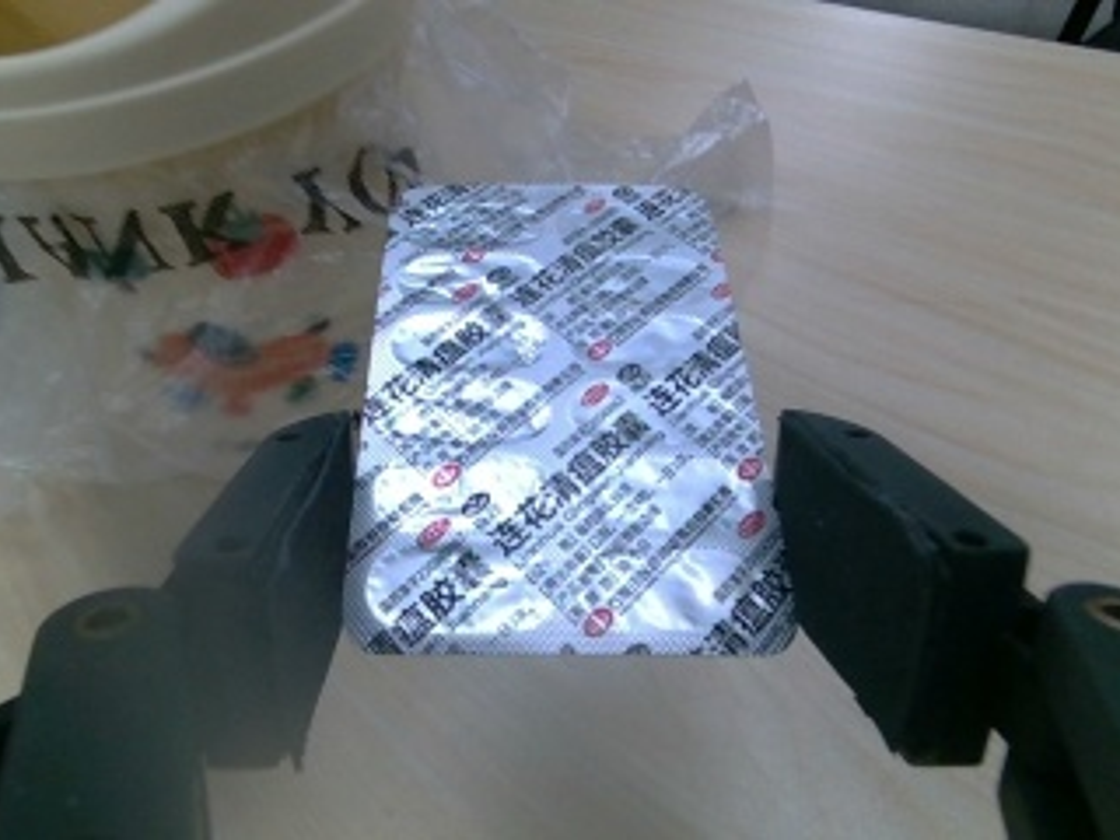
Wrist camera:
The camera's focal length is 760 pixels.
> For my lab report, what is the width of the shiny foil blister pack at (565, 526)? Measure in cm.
around 4.8 cm
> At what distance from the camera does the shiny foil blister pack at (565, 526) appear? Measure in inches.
around 3.4 in
